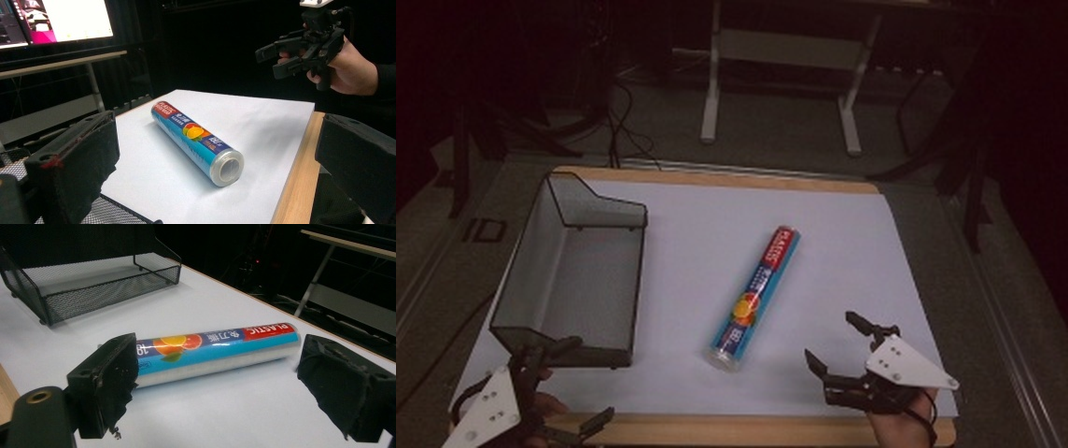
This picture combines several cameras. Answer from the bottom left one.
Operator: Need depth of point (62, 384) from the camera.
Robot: 0.249 m
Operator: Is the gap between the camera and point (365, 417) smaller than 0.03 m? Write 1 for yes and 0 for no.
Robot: 0
